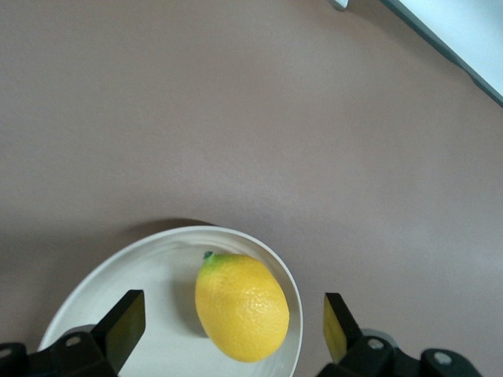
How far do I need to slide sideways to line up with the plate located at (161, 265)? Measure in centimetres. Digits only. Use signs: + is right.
-5.8
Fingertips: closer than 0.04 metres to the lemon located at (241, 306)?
Yes.
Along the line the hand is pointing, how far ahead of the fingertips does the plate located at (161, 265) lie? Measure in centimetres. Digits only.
5.9
